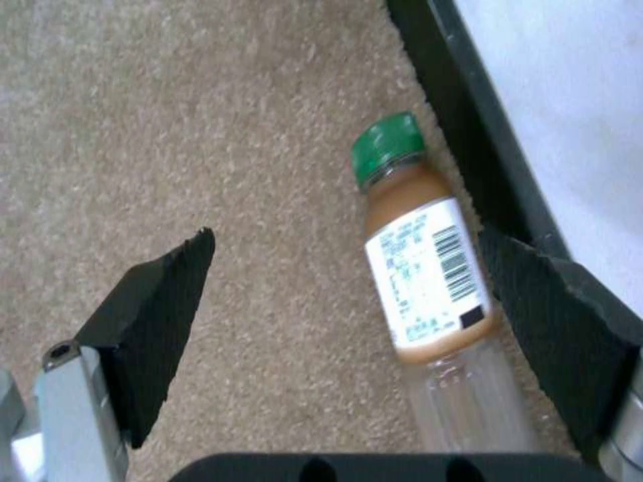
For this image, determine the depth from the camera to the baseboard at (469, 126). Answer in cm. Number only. 17.5
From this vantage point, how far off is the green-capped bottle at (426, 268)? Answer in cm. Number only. 15.7
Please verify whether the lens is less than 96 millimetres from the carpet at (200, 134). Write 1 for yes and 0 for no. 0
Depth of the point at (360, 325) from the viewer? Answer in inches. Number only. 8.3
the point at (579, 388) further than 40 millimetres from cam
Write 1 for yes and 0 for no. 1
